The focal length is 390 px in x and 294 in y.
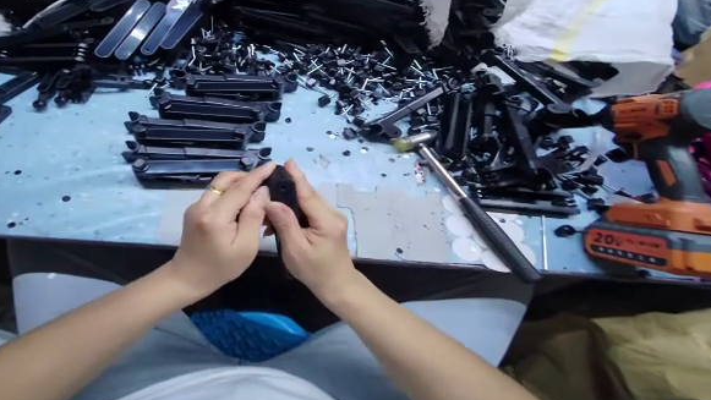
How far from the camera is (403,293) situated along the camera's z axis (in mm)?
585

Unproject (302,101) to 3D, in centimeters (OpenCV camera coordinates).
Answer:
(-7.5, -18.5, 52.9)

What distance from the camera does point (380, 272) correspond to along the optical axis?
1.817ft

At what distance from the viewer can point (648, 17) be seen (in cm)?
64.6

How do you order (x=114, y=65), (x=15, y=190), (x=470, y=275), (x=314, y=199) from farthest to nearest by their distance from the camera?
1. (x=470, y=275)
2. (x=114, y=65)
3. (x=15, y=190)
4. (x=314, y=199)

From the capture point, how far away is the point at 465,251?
0.519 meters

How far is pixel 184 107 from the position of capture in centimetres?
45.4

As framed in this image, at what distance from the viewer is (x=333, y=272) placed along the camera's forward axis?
34.2 cm

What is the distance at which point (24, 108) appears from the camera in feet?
1.339

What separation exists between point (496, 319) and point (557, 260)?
0.426ft

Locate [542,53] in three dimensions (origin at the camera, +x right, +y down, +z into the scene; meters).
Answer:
(0.295, -0.312, 0.635)

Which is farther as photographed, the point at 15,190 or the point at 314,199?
the point at 15,190

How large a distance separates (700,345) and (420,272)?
0.334 meters

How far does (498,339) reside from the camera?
0.608m

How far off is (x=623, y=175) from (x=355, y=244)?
0.424 meters

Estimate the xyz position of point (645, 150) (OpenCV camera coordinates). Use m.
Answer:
(0.324, -0.084, 0.518)

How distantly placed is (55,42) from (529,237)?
0.701m

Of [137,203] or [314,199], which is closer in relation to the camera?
[314,199]

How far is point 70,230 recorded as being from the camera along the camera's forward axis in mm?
388

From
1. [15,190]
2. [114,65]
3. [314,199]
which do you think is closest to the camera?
[314,199]

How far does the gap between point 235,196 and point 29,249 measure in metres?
0.413

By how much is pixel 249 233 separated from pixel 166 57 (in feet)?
1.294

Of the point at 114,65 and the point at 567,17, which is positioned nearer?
the point at 114,65
